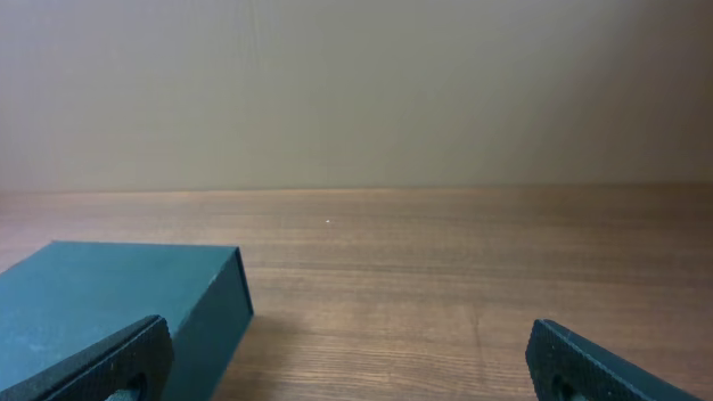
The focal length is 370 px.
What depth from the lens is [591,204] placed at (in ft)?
1.782

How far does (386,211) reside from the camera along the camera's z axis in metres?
0.559

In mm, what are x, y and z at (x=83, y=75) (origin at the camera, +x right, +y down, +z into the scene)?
(-453, -207, 600)

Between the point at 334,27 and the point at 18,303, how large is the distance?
0.479 m

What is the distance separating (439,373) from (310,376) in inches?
4.17

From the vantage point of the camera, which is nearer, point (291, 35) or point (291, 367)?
point (291, 367)

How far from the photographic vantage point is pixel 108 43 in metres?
0.574

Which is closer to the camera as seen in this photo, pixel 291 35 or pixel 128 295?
pixel 128 295

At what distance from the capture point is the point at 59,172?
27.03 inches

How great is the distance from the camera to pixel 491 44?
52.9 cm

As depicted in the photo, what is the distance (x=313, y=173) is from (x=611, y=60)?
1.564 ft

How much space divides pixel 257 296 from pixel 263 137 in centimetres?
31.0

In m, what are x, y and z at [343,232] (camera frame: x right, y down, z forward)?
(-0.018, 0.045, 0.510)

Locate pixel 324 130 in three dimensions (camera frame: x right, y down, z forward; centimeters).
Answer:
(-5.3, -11.5, 60.7)

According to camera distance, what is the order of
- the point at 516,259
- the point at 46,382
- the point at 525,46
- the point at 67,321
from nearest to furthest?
the point at 46,382, the point at 67,321, the point at 516,259, the point at 525,46

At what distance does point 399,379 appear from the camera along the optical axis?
298 mm

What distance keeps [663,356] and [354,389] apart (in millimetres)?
255

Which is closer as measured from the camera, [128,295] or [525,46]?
[128,295]

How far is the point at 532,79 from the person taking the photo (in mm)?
545

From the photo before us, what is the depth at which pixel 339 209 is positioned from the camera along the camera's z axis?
57.5cm

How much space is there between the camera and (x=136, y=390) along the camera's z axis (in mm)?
81

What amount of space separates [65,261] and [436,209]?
451mm

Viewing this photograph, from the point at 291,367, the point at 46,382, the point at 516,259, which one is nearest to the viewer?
the point at 46,382
